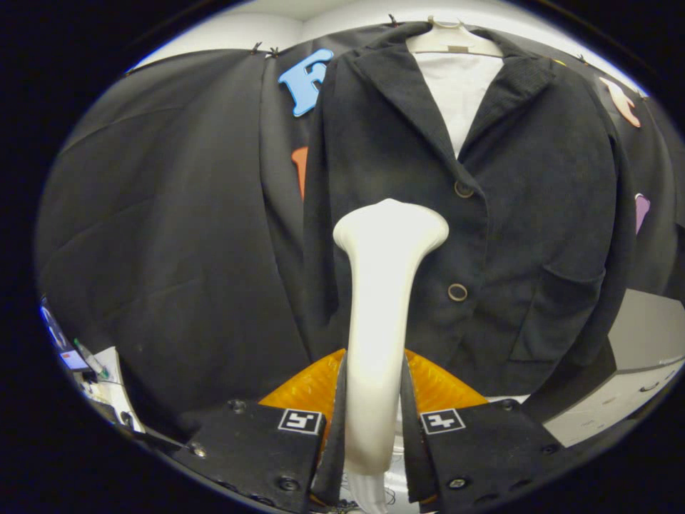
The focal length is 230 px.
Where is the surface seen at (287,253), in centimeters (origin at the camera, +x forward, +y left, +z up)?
(87.7, 21.3, 1.5)

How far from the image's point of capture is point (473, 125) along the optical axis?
160 millimetres

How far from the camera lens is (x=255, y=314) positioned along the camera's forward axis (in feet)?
2.93

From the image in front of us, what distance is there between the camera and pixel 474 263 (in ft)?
0.67

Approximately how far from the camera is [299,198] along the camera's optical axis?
30.52 inches

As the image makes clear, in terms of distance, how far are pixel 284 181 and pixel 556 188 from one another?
0.77 metres

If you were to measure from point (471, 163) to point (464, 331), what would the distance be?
0.21 meters

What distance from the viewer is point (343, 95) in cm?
19.7

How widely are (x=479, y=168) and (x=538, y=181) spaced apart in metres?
0.06

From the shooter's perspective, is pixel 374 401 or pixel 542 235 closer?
pixel 374 401

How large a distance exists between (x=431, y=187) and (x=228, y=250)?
2.415ft

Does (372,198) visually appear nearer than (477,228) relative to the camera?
No

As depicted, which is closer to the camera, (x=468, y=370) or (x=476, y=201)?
(x=476, y=201)

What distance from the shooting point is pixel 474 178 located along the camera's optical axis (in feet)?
0.60

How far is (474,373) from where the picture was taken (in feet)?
0.77

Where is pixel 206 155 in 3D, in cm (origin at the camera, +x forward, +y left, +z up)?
(57.7, 46.3, 37.4)

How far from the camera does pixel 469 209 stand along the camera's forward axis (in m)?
0.18

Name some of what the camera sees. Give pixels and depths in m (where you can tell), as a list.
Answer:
- white shirt (457,93)
- light cabinet (628,400)
- white garment steamer (382,285)
- white hanger (454,38)
- dark corduroy jacket (521,214): 0.167 m
